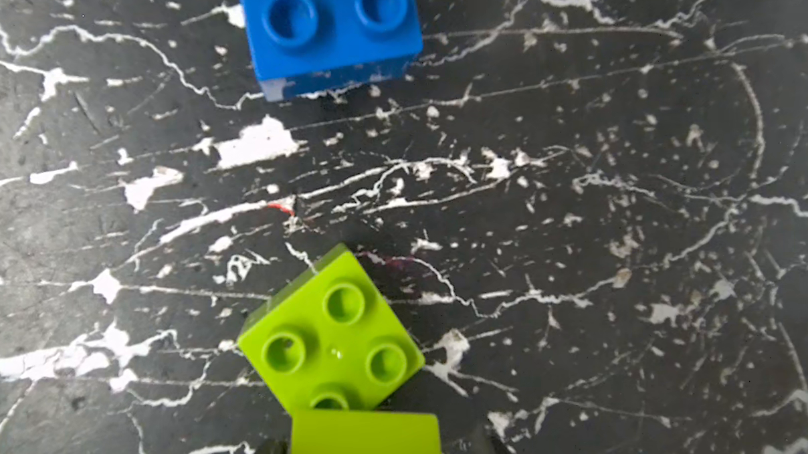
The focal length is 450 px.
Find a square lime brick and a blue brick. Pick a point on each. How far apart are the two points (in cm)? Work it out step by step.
Square lime brick: at (328, 346), depth ≈ 10.1 cm
Blue brick: at (332, 25), depth ≈ 8.2 cm
Difference in the image plane ≈ 6.0 cm
Depth difference = 10.1 − 8.2 = 1.9 cm
Straight-line distance = √(difference in the image plane² + depth difference²) = √(6.0² + 1.9²) = 6.3 cm
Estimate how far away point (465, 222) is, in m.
0.128
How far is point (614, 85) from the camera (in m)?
0.135
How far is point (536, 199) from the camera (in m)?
0.132
